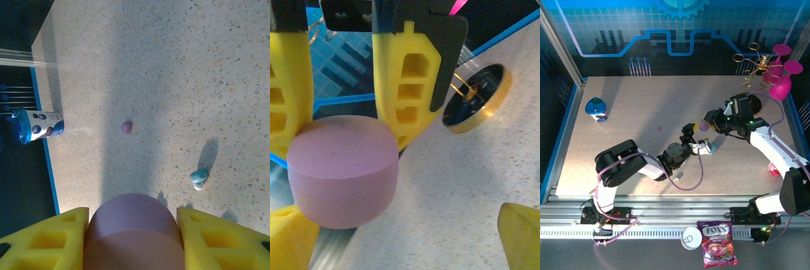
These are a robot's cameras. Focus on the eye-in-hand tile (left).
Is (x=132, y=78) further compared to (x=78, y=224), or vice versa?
(x=132, y=78)

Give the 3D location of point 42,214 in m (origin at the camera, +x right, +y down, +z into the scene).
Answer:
(-0.314, 0.270, 0.735)

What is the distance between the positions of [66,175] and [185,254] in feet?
1.943

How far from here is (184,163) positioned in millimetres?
293

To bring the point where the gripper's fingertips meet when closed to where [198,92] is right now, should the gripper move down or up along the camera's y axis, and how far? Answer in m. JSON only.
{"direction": "up", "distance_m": 0.087}

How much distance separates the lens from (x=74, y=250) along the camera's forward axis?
2.49 inches

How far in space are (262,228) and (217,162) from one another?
0.080 m

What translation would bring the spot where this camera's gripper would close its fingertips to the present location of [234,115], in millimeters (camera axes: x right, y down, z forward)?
(106, -57, 142)

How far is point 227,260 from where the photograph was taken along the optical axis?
5.7 cm

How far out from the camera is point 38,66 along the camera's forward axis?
2.296 feet

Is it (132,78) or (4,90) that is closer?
(132,78)

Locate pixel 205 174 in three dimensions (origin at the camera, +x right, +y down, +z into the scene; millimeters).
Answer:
(83, 47, 261)

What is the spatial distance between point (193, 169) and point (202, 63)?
0.427 ft

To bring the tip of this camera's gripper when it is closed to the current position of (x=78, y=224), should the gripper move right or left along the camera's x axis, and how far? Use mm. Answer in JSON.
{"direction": "left", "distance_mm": 19}

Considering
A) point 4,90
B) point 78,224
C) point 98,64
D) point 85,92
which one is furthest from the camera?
point 4,90

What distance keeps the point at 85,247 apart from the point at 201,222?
0.135 ft

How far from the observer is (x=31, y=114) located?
0.541 m

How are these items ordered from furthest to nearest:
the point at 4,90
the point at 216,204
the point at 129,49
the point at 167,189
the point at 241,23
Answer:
the point at 4,90 > the point at 129,49 > the point at 167,189 > the point at 216,204 > the point at 241,23

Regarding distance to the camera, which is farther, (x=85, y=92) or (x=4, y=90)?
(x=4, y=90)

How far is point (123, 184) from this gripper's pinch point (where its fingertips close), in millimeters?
319

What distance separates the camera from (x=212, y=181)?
26.4 cm

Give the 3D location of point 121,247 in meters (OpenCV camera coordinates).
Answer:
(-0.005, 0.039, 0.075)

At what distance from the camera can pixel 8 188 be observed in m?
0.687

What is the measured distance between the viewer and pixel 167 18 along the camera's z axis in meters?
0.288

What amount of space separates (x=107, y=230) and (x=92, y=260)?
0.013 meters

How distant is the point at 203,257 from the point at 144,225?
22mm

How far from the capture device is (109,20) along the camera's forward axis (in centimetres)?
38.5
